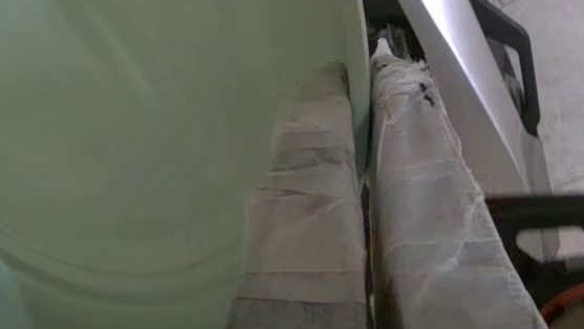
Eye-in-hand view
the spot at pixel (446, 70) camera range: 0.875 meters
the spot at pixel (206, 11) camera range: 0.175 meters
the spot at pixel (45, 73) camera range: 0.203 meters
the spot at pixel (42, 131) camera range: 0.209 meters
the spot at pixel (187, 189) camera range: 0.199 meters
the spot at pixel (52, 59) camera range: 0.201 meters
